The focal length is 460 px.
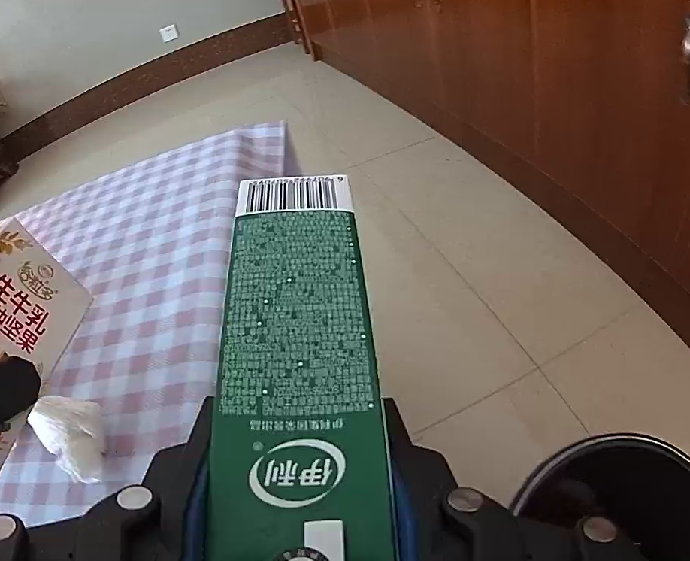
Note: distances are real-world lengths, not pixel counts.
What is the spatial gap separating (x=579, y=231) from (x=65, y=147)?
2435mm

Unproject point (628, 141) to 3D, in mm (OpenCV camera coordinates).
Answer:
(472, -227, 633)

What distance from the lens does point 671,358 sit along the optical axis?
2.151ft

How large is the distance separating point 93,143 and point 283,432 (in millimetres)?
2393

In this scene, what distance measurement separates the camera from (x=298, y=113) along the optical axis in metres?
1.626

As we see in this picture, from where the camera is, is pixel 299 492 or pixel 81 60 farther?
pixel 81 60

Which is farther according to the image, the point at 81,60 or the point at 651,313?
the point at 81,60

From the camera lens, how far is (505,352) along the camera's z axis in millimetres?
749

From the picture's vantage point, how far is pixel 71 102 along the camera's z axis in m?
2.167

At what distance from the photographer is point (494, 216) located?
100.2 centimetres

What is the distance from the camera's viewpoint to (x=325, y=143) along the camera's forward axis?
1406 millimetres

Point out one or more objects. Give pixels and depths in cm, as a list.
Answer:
- green milk carton (299, 345): 10.6 cm
- white tissue (70, 432): 19.8 cm
- dark round trash bin (630, 518): 41.6 cm

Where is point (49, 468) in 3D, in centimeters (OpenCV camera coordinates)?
(-17.0, 11.1, 21.4)

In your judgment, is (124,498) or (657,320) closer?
(124,498)

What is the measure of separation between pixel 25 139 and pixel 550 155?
8.867ft

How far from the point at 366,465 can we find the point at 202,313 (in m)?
0.217

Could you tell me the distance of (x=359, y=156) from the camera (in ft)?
4.250

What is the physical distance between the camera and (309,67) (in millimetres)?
2020
